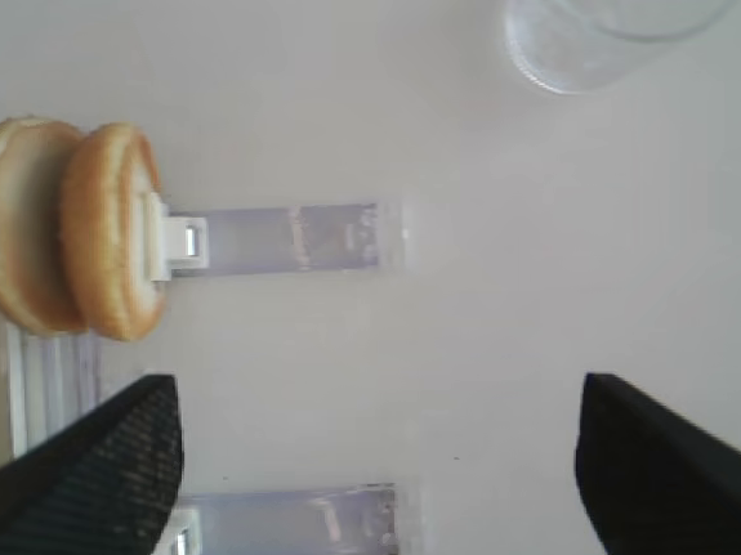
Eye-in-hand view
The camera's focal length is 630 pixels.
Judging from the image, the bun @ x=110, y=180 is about 8.4 centimeters long.
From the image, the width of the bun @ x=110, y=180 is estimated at 3.1 centimeters.
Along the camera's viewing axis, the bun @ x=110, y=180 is 23.3 centimeters out.
